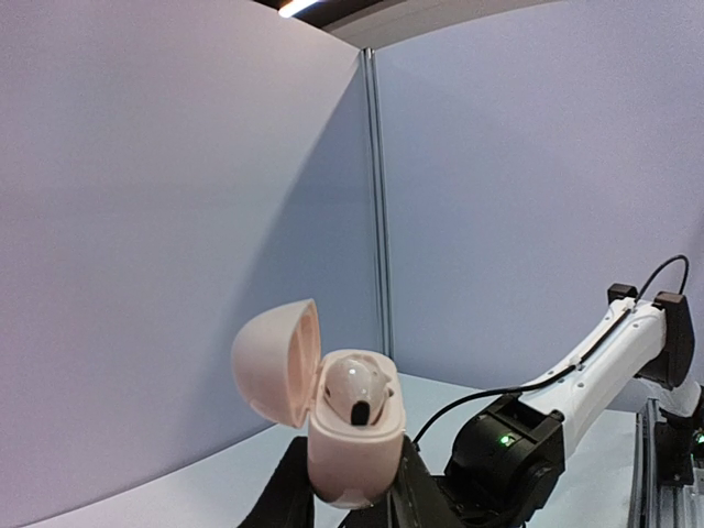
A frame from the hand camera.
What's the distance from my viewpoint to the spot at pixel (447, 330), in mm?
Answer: Depth: 972 mm.
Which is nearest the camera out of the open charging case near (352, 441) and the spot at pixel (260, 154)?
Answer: The nearer one is the open charging case near (352, 441).
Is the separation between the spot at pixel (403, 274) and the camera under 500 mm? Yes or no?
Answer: No.
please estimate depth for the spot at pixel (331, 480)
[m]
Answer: About 0.068 m from the camera.
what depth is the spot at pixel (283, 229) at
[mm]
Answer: Depth: 795 mm.
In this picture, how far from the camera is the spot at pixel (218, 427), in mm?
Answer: It's 661 mm away.
